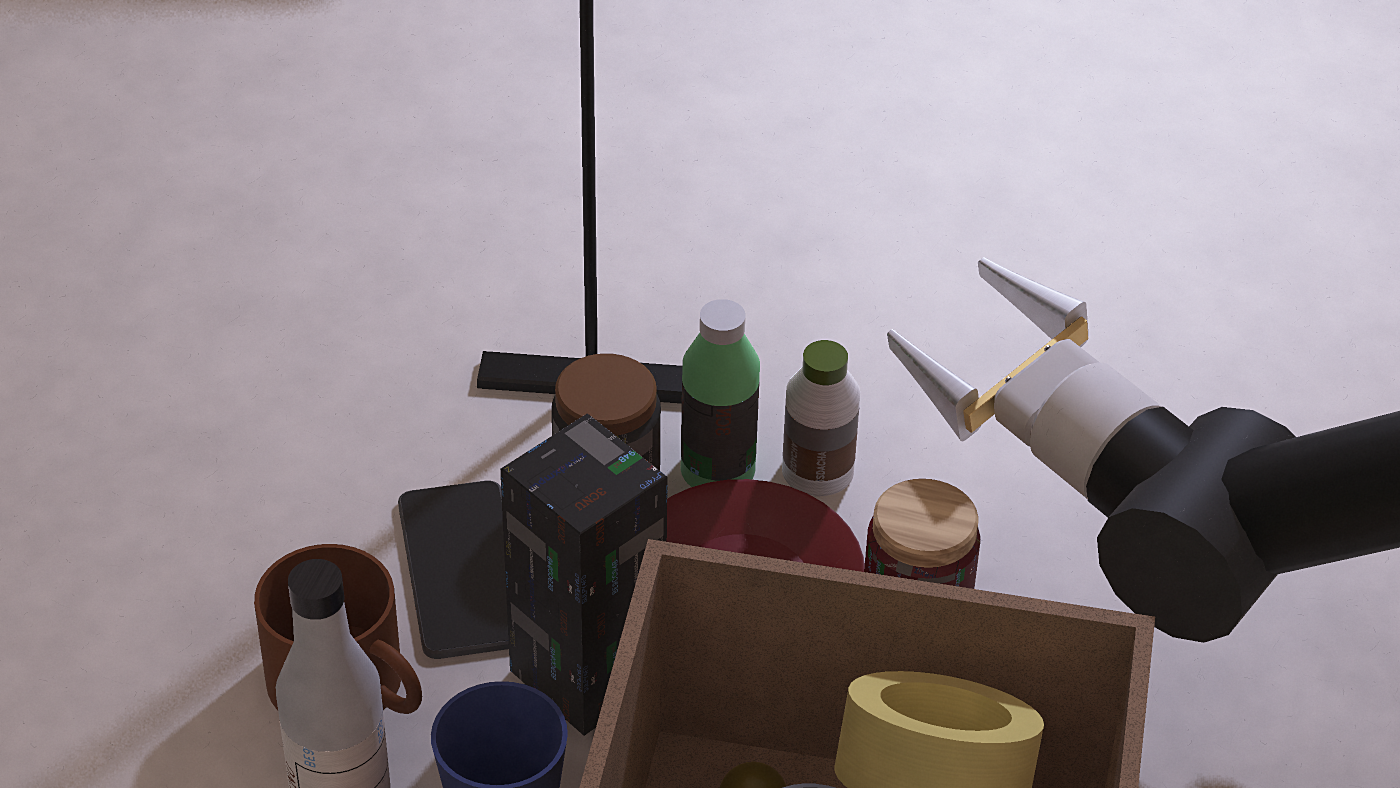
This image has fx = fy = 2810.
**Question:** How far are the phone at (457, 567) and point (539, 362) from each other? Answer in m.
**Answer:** 0.20

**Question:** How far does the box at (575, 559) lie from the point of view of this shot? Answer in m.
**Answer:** 1.66

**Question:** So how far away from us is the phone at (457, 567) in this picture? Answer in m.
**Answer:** 1.86

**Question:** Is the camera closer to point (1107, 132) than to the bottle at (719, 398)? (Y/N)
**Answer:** N

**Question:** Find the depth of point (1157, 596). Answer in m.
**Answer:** 1.68

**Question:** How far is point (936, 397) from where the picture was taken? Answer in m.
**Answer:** 1.78

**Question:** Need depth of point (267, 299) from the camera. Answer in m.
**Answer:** 2.05

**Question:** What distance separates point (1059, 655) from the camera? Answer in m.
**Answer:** 1.65

